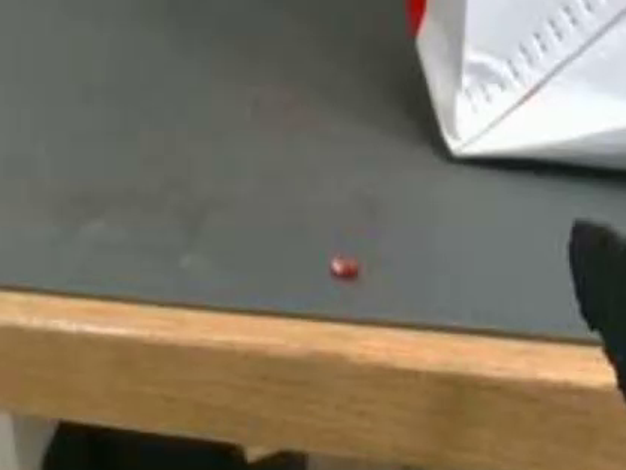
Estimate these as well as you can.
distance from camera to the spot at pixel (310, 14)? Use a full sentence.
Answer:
The distance between the lens and the spot at pixel (310, 14) is 441 mm.
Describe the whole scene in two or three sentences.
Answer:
A dark grey surface with a light wooden edge fills most of the view, and a small, shiny red object sits near that edge. Part of a white package with a bit of red shows at the top right. A dark shape, likely part of the gripper, pokes in from the right side.
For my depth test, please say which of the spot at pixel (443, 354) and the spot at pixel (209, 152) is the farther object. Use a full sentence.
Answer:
Comparing the spot at pixel (209, 152) and the spot at pixel (443, 354), the more distant object is the spot at pixel (209, 152).
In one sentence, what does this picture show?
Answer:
It shows a grey tabletop with wooden edging, holding a tiny red item and part of a white package.
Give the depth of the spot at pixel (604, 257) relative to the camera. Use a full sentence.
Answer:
The camera sees the spot at pixel (604, 257) at a depth of 125 mm.
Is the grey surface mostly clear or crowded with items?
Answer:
It is mostly clear.
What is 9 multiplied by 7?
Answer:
Sixty-three
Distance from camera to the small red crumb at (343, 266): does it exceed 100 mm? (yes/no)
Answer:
Yes
